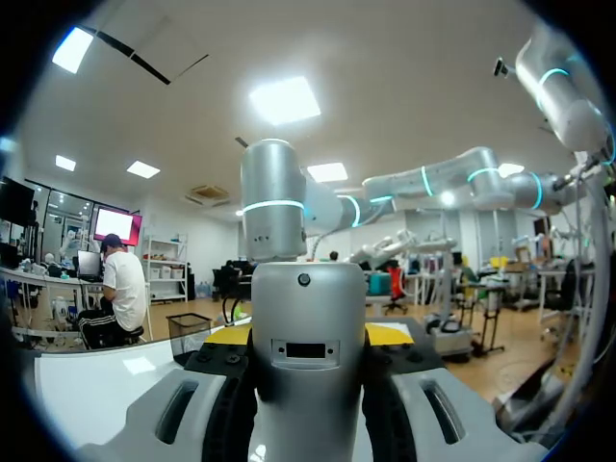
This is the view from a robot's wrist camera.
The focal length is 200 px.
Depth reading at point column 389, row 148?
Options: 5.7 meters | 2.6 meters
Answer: 2.6 meters
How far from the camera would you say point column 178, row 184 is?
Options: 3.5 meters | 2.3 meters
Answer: 3.5 meters
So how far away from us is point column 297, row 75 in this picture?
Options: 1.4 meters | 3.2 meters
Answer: 1.4 meters
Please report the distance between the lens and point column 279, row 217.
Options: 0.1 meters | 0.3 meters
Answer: 0.3 meters
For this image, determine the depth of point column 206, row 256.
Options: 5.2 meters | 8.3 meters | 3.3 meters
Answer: 5.2 meters
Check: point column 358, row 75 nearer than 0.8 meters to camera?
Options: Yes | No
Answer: No
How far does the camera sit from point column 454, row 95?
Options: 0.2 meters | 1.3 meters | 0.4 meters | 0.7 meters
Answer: 1.3 meters
